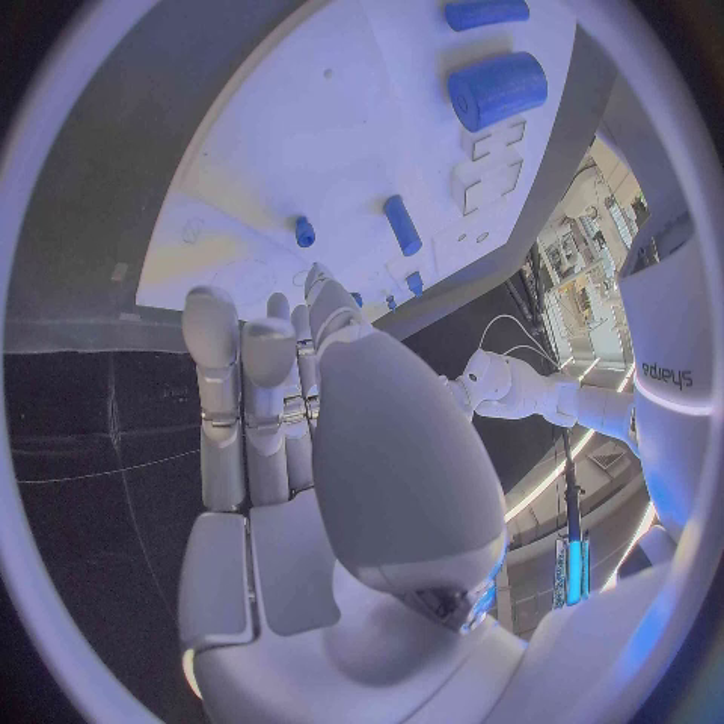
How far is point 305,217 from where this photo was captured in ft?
0.466

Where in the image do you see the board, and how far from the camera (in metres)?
(288, 153), 0.093 metres

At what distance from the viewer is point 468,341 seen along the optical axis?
73.1cm

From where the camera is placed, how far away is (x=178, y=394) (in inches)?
22.05

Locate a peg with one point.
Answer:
[401,222]

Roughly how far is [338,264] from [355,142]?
117mm

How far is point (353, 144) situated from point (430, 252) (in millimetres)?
187

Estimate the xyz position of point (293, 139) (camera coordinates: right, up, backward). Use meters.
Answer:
(-0.036, 0.102, -0.087)

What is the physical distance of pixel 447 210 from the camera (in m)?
0.188

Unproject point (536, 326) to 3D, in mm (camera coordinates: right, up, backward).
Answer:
(671, 103, -578)

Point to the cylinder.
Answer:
(500, 89)

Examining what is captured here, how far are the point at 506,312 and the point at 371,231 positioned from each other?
0.780 meters

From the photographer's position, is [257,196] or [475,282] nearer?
[257,196]

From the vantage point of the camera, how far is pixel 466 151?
118 millimetres

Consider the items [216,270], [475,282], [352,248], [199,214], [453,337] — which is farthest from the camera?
[453,337]

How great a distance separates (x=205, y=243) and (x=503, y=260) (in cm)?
57.6

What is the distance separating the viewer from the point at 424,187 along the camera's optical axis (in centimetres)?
15.3

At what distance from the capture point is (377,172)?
128mm

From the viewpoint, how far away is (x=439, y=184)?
0.504ft

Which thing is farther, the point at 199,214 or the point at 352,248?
the point at 352,248
